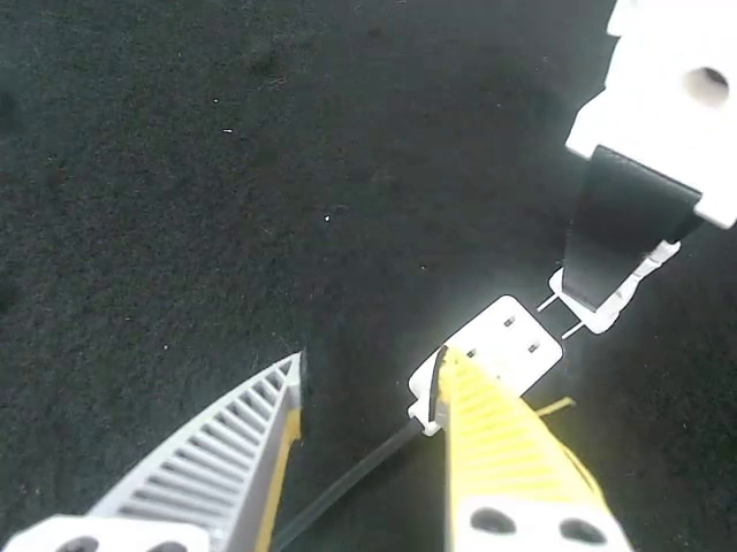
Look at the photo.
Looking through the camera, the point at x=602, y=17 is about 13.3 inches away.
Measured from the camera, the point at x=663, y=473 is 7.4 inches away.
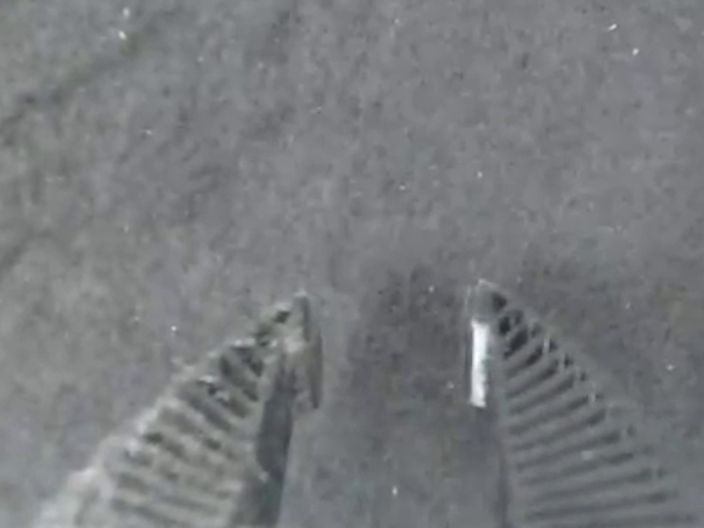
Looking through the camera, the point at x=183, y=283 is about 5.5 inches away.
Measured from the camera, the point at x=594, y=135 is 5.3 inches away.
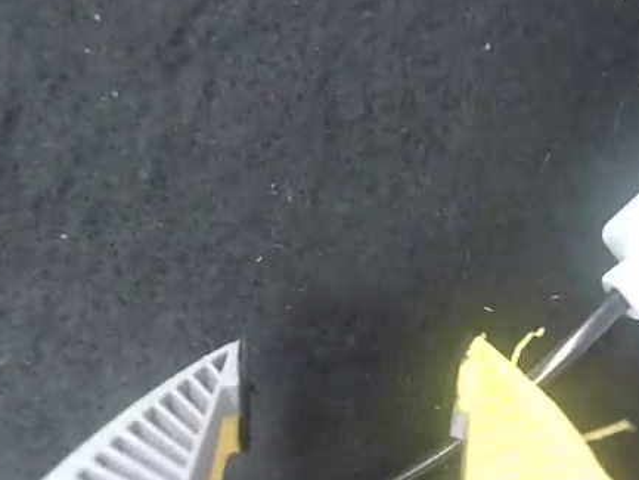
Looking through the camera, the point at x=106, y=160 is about 5.8 inches away.
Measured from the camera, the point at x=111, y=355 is 5.6 inches away.
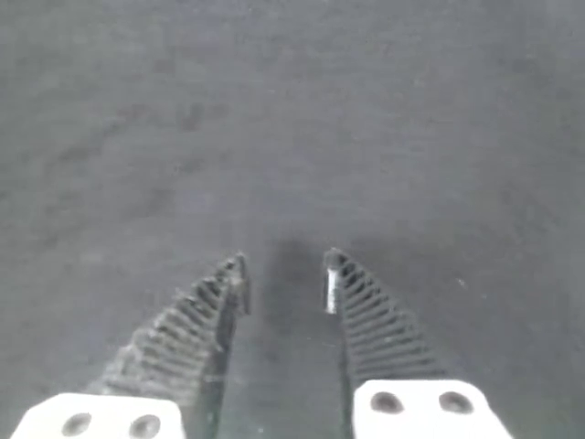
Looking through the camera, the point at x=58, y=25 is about 5.3 inches away.
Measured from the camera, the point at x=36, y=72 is 5.3 inches away.
